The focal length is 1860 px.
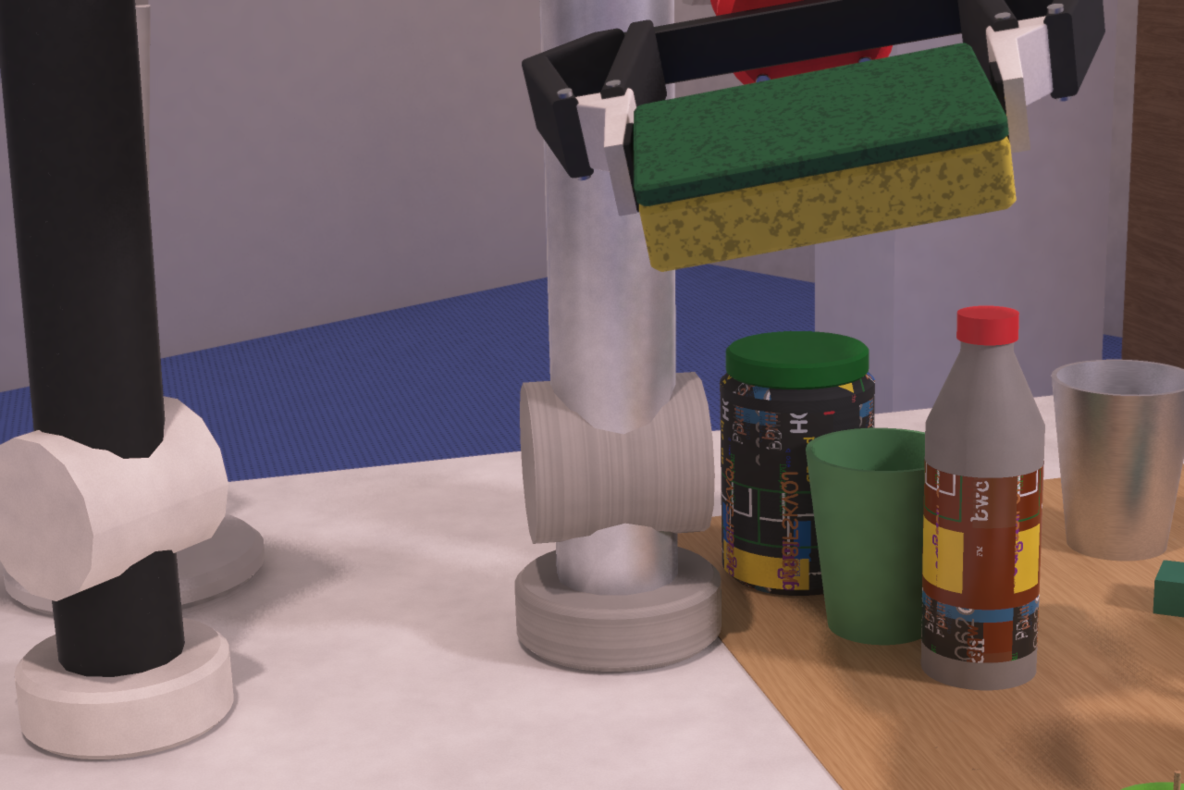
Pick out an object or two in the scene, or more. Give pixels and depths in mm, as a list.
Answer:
- sponge (820,157): 481 mm
- cup (1119,454): 1084 mm

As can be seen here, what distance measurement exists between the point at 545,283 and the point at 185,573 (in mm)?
3926

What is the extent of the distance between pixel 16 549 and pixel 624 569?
30.7cm

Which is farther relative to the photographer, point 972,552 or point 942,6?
point 972,552

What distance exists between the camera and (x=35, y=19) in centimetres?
81.8

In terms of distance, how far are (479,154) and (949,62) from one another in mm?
4370

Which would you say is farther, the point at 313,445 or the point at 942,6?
the point at 313,445

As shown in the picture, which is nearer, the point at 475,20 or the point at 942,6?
the point at 942,6

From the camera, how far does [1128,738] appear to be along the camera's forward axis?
883 mm

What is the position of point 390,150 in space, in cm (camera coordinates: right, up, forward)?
(-50.2, 61.1, 464.6)

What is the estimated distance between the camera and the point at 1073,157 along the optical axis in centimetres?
347.3

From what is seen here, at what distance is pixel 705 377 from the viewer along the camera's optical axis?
13.124 ft

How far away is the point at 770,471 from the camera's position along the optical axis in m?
1.05

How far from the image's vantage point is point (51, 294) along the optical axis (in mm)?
854

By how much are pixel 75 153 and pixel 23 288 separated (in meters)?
0.07

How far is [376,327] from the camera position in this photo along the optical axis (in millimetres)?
4548

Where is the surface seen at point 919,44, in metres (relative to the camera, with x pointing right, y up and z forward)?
(0.588, 0.628, 3.339)

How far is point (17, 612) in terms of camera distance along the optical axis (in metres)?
1.08
